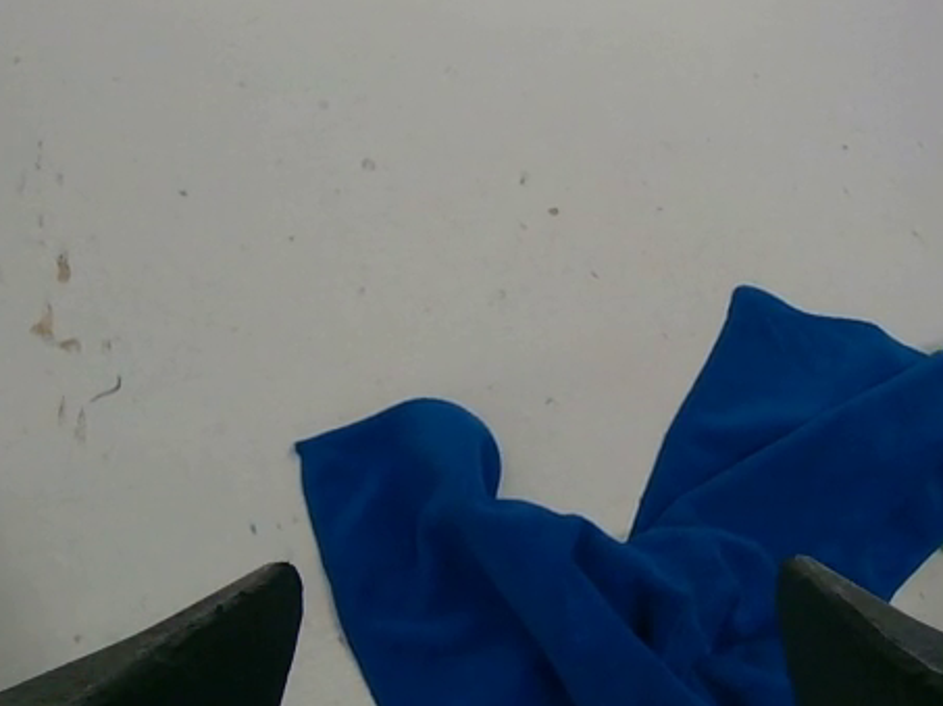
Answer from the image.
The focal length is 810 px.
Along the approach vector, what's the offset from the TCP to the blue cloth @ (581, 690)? 7.0 centimetres
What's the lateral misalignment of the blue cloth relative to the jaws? right by 0.8 centimetres
